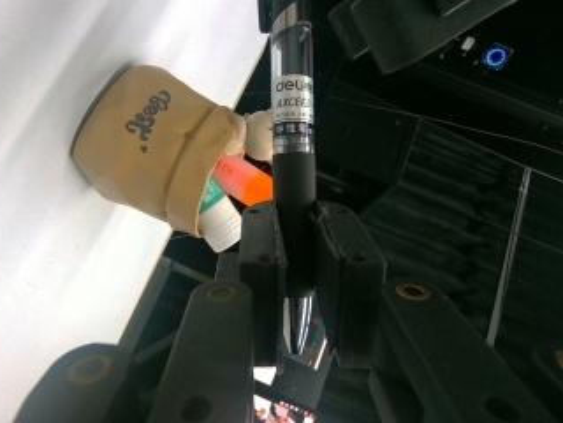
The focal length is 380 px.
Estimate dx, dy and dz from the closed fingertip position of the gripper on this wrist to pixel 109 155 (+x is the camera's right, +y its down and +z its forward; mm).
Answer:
(-91, -35, 80)

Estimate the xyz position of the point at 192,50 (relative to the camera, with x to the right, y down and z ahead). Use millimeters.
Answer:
(-71, -129, 303)

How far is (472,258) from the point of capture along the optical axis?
3.234 m

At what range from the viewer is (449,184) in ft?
10.387

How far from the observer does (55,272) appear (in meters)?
0.230

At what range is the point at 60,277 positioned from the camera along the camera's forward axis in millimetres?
239

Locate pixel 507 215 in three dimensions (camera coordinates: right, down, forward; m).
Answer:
(1.853, 0.036, 3.229)

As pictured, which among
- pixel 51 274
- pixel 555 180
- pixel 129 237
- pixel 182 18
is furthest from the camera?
pixel 555 180

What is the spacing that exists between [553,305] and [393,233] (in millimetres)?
1433

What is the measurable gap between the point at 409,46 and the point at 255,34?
1.378 feet

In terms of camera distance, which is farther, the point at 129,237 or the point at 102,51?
the point at 129,237

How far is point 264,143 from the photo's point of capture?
8.20 inches

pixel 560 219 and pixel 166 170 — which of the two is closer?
pixel 166 170

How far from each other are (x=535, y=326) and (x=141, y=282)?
3573 mm

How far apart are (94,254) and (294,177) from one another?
234 mm

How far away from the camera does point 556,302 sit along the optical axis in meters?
3.210

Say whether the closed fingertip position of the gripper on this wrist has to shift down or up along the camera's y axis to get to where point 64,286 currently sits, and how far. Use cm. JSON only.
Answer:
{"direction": "down", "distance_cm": 4.4}

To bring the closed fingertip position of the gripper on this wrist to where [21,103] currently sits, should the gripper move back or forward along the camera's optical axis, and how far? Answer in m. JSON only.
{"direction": "forward", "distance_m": 0.039}

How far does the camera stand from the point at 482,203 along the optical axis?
126.54 inches

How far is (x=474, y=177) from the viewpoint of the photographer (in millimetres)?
3185

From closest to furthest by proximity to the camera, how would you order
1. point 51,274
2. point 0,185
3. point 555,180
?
point 0,185, point 51,274, point 555,180

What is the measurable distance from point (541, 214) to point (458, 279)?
0.835m

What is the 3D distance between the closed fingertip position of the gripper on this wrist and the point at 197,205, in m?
0.095

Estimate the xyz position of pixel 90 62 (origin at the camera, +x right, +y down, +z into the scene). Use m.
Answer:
(-0.095, -0.074, 0.184)

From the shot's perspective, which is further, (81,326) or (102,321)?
(102,321)

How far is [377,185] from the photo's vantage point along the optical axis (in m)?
2.034

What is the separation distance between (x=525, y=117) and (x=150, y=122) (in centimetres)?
257.6
